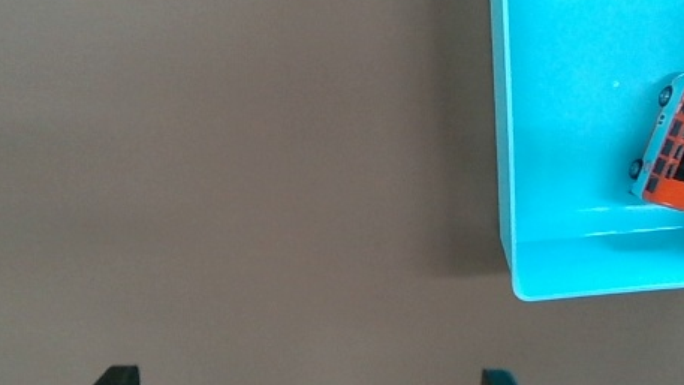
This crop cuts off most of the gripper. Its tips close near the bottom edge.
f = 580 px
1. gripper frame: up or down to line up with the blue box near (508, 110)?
Up.
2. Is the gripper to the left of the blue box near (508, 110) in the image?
Yes.
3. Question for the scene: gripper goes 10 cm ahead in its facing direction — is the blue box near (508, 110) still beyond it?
Yes.
